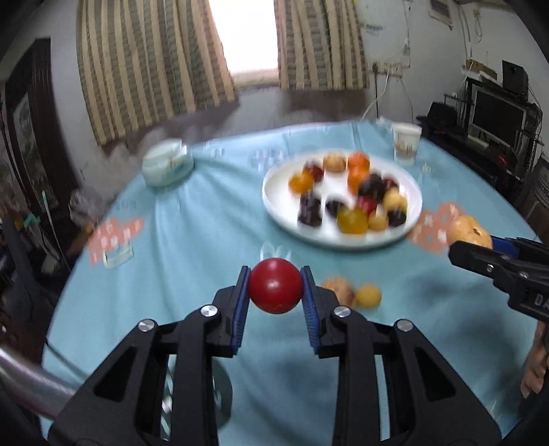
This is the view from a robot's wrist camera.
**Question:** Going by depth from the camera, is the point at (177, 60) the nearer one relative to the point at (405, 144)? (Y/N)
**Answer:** N.

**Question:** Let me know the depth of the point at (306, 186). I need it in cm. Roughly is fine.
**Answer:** ~33 centimetres.

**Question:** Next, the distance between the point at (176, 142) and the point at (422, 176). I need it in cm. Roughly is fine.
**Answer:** ~57 centimetres.

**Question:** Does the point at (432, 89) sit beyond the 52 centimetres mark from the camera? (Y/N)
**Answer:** Y.

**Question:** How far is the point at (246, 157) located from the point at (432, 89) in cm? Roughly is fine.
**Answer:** ~141 centimetres.

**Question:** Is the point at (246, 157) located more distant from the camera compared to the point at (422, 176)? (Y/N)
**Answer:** Y.

